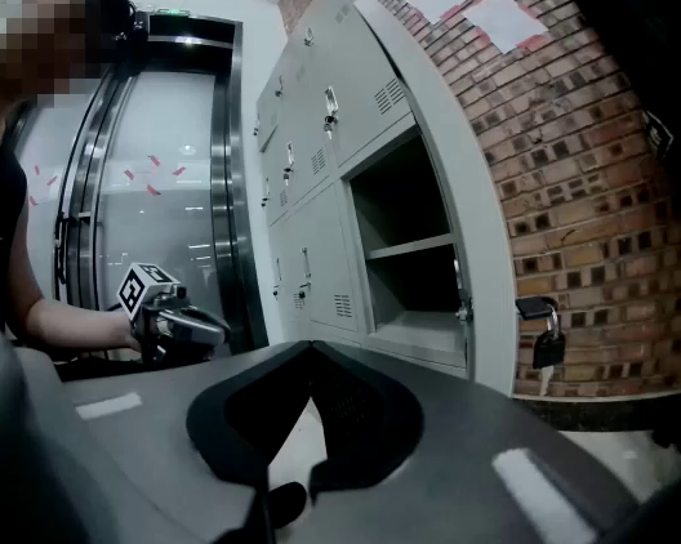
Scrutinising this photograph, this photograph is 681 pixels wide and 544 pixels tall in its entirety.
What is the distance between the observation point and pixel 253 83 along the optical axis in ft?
2.85

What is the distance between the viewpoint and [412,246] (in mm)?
420

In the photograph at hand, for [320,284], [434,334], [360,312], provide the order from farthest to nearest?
[320,284]
[360,312]
[434,334]

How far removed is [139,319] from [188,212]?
3.119 ft

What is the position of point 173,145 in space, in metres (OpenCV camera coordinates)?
(-0.996, -0.760, 0.776)

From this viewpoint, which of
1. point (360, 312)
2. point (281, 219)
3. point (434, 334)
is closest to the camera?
point (434, 334)

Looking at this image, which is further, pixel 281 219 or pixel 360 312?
pixel 281 219

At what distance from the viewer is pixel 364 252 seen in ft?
1.73

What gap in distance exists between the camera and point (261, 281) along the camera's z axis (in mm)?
922

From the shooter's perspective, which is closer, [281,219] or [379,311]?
[379,311]

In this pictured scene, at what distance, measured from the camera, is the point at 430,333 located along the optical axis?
1.416 ft

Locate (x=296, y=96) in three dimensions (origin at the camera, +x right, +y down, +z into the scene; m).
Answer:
(-0.159, -0.700, 0.586)

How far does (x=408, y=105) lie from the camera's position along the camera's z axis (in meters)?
0.31

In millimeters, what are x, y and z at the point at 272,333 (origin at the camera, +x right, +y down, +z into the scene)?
(-339, 319, 943)

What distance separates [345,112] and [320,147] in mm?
134

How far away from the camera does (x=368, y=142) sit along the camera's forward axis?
1.337 ft

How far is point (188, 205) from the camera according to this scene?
85.4 centimetres

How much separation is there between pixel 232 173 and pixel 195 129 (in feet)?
1.70

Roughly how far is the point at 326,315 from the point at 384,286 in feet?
0.70

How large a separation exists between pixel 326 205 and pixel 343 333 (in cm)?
38.9

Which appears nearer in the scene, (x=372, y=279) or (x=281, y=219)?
(x=372, y=279)

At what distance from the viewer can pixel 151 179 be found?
0.72m

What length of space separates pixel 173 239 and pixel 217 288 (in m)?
0.36
